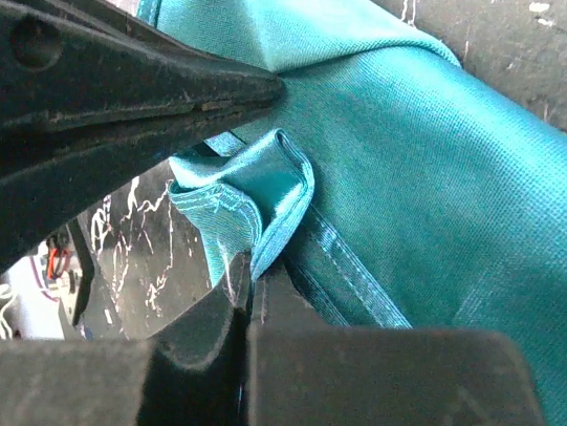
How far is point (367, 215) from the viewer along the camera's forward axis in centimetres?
11.7

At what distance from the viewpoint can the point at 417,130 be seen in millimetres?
99

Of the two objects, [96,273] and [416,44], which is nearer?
[416,44]

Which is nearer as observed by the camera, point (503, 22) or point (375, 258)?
point (503, 22)

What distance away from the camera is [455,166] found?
93 millimetres

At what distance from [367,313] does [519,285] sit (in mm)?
42

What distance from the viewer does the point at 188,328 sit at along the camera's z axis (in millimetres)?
83

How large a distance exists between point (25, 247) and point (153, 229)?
0.156 meters

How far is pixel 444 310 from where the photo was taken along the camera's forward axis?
0.333 ft

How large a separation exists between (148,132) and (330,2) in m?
0.055

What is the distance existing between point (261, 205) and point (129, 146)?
49 mm

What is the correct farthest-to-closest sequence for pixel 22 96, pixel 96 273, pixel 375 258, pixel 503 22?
pixel 96 273
pixel 375 258
pixel 503 22
pixel 22 96

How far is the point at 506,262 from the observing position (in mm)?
86

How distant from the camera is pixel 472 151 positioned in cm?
8.9

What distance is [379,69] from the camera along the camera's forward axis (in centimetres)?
10.3

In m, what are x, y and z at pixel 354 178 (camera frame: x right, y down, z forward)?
(0.018, -0.009, 0.118)

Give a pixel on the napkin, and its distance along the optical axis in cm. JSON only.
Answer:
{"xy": [464, 225], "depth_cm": 9.3}

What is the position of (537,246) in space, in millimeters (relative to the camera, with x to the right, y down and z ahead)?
(45, 6, 81)
